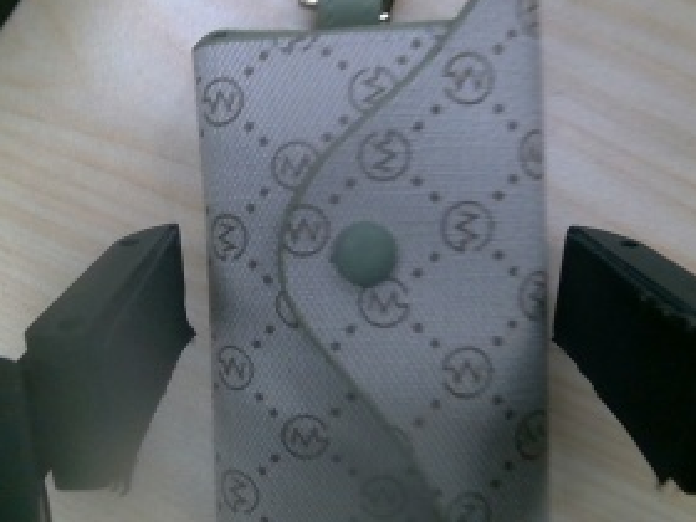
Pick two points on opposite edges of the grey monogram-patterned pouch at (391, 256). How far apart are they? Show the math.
True size ≈ 5.8 cm
Opposite edges: (210, 264), (543, 250)
Apparent size = √((543 − 210)² + (264 − 250)²) = 333 px
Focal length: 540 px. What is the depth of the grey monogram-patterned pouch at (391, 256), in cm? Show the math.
Distance from the camera = focal length × true size / apparent size = 540 × 5.8 / 333 = 9.4 cm
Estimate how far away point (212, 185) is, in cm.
9.8
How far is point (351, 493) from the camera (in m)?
0.097
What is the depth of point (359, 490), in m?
0.096
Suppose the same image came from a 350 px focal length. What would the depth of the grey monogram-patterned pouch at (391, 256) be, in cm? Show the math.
Distance from the camera = focal length × true size / apparent size = 350 × 5.8 / 333 = 6.1 cm
